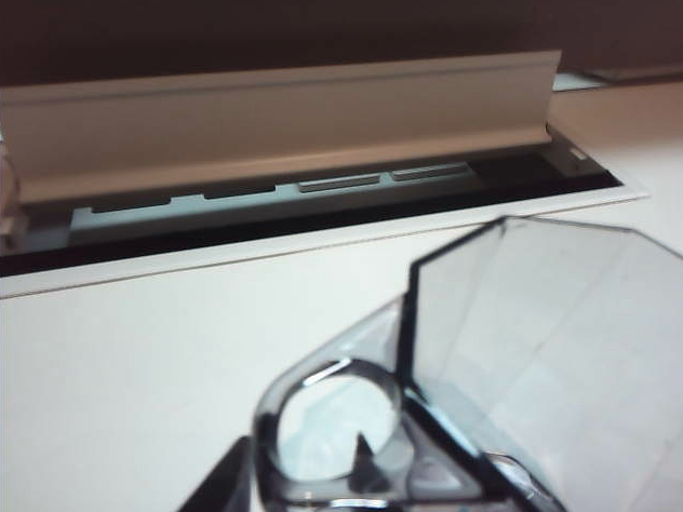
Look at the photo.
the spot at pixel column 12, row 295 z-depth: 23.9cm.
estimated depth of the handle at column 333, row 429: 18.8cm.
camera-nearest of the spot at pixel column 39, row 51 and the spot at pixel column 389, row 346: The spot at pixel column 389, row 346.
